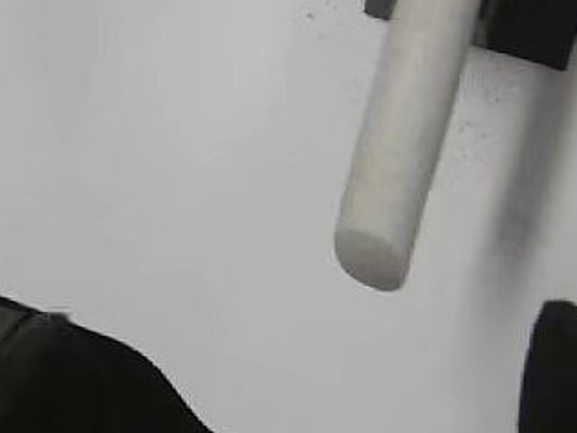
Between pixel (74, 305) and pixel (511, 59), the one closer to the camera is pixel (511, 59).
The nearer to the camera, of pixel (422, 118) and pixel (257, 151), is pixel (422, 118).
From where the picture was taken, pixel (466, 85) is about 34.1 cm away.
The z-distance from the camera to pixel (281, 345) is 37.0 cm.
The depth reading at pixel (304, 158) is 35.8 cm.
